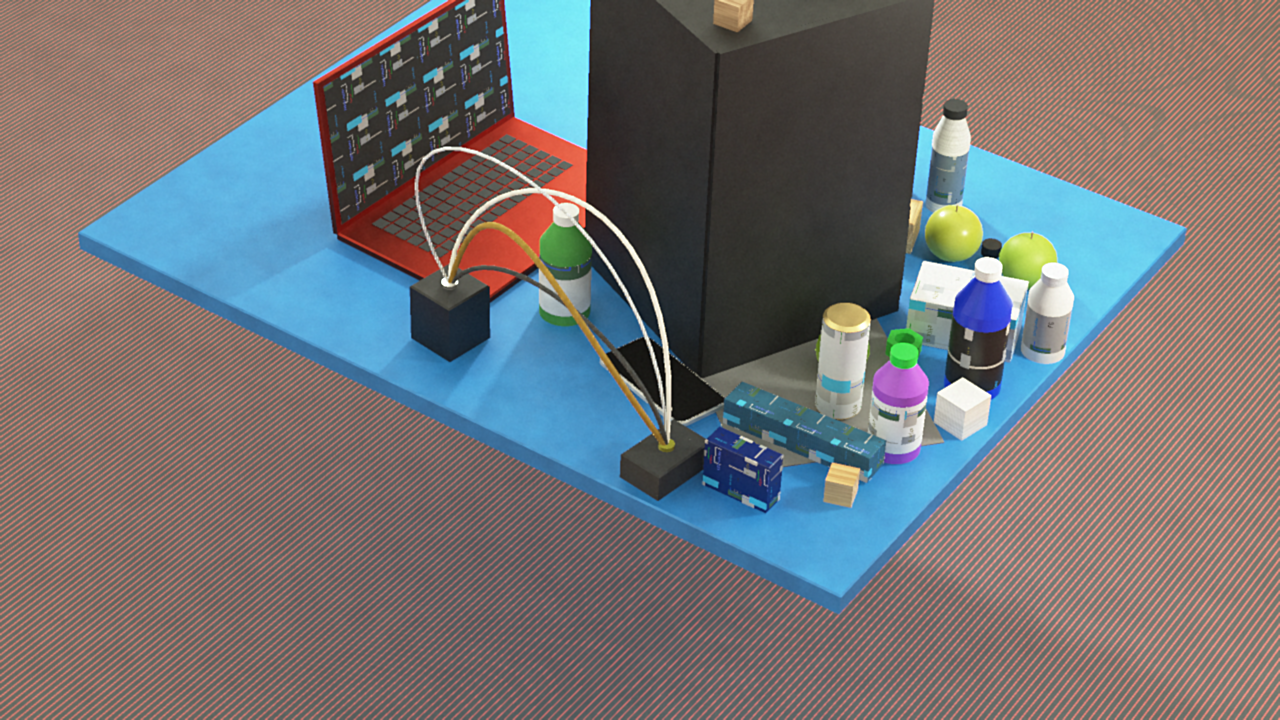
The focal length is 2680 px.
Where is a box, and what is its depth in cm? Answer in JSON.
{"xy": [742, 469], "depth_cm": 292.8}
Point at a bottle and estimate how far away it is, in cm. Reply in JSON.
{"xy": [899, 404], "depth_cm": 296.2}
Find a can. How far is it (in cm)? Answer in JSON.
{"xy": [842, 361], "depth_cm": 301.6}
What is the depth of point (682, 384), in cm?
310.2
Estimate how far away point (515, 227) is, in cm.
333.5
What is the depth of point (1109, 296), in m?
3.28
